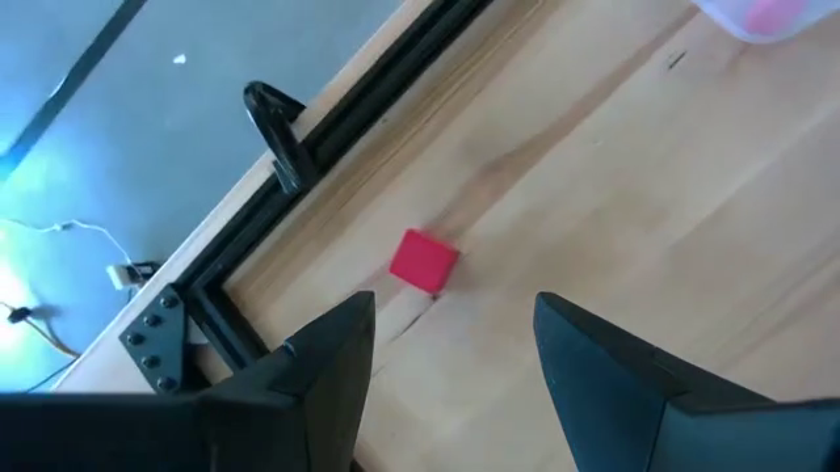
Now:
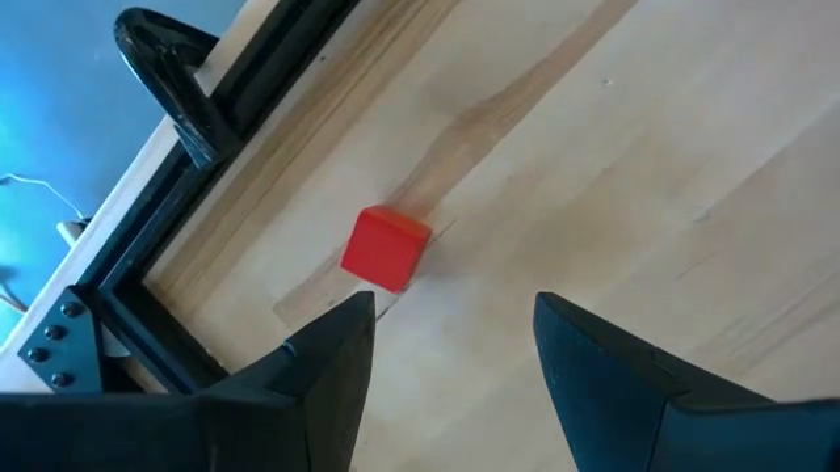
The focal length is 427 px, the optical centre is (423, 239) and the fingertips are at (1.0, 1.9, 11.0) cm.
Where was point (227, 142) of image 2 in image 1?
[310, 175]
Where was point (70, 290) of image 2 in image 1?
[169, 286]
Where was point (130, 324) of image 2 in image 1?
[213, 317]
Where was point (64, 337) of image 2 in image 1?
[159, 325]
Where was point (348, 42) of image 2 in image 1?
[404, 110]
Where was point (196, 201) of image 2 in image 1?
[277, 220]
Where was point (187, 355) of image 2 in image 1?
[251, 346]
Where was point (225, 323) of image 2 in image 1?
[283, 322]
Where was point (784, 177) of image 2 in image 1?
[735, 217]
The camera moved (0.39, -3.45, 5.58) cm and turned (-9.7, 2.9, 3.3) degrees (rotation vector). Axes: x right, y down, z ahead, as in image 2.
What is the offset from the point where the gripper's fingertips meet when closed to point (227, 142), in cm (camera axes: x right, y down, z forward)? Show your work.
In image 1: (310, 175)
Lens distortion: small
Without the rotation = (310, 175) rotated by (9.7, -2.9, -3.3) degrees = (276, 105)
Shift in x = 276 - 227 = 49 px
Pixels from centre = 276 - 423 = -147 px
Depth = (focal length × move right - pixels from centre × move ahead) / shift = (427 × 0.39 - (-147) × 5.58) / 49 = (166.53 - (-820.26)) / 49 = 986.79 / 49 = 20.1 cm
Right of the camera = (x - centre x) × depth / focal length = (227 - 423) × 20.1 / 427 = -9.2 cm
Down from the camera = (y - centre y) × depth / focal length = (142 - 239) × 20.1 / 427 = -4.6 cm
Offset = (right, down, depth) - fingertips = (-9.2, -4.6, 20.1) - (1.0, 1.9, 11.0) = (-10.2, -6.5, 9.1) cm
Between the fingers? no
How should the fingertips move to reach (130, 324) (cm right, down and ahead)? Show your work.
In image 1: (213, 317)
Lens distortion: small
Without the rotation = (213, 317) rotated by (9.7, -2.9, -3.3) degrees = (193, 258)
Shift in y = 258 - 324 = -66 px
Pixels from centre = 258 - 239 = 19 px
Depth = (focal length × move down - pixels from centre × move ahead) / shift = (427 × (-3.45) - 19 × 5.58) / (-66) = (-1473.15 - 106.02) / (-66) = -1579.17 / (-66) = 23.9 cm
Right of the camera ≈ -16.6 cm
Down from the camera ≈ 4.8 cm
Offset = (right, down, depth) - fingertips = (-16.6, 4.8, 23.9) - (1.0, 1.9, 11.0) = (-17.6, 2.9, 12.9) cm
Between the fingers? no
